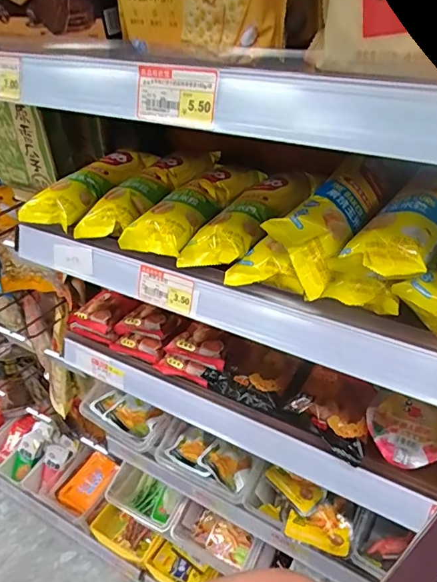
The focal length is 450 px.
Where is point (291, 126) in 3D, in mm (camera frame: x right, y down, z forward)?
(49, -109, 297)

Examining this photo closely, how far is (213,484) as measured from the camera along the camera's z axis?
0.684 m

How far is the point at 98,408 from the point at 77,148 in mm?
432

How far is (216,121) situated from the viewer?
324 mm

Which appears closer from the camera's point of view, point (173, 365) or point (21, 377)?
point (173, 365)

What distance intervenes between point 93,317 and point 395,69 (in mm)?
511

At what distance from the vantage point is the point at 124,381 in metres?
0.657

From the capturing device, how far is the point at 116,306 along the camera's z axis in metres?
0.666

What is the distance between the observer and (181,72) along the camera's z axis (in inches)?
13.12

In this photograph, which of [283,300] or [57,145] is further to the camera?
[57,145]

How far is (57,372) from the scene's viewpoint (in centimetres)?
103.4

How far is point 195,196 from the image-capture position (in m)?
0.503

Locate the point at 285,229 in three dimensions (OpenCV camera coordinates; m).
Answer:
(0.056, -0.051, 0.373)

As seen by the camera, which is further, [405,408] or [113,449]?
[113,449]

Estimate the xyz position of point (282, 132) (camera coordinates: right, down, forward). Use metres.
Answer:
(0.043, -0.106, 0.300)

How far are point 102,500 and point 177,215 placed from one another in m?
1.013

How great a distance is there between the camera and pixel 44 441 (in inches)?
54.66

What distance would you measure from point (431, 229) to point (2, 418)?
4.797 feet

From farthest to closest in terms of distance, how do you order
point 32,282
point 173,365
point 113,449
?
point 32,282, point 113,449, point 173,365

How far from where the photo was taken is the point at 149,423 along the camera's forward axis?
0.769 m

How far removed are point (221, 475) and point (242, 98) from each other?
1.791 ft

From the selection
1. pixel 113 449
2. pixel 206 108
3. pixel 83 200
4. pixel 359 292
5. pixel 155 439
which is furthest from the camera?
pixel 113 449

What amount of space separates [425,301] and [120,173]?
0.421m
